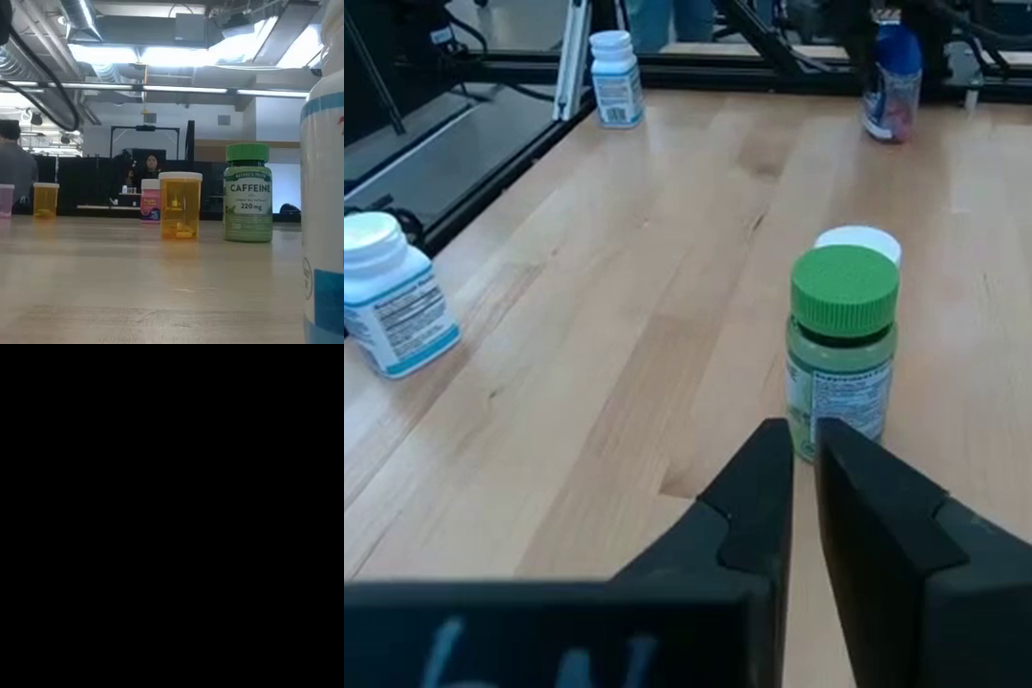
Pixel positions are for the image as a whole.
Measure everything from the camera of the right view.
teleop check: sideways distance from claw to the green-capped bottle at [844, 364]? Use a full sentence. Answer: The side-to-side move that centers the gripper on the green-capped bottle at [844, 364] is 2.5 centimetres to the right.
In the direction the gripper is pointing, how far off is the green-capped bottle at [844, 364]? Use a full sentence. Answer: Along where the gripper points, the separation between its tips and the green-capped bottle at [844, 364] is 13.5 centimetres.
